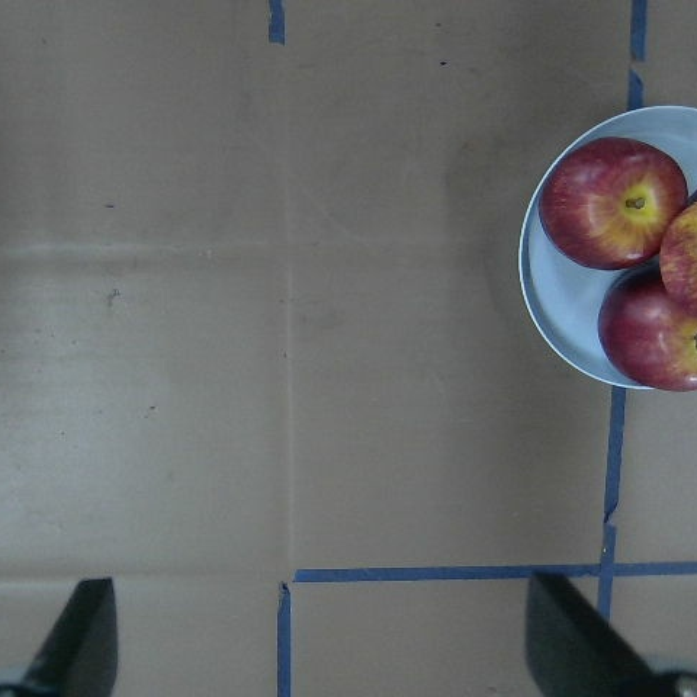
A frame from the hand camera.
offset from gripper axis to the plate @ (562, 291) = Right: 18.9 cm; up: 6.7 cm
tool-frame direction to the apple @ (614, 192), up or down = Up
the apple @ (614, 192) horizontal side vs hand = Right
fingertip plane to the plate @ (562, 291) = 31.5 cm
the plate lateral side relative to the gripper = Right
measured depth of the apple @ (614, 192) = 38.8 cm
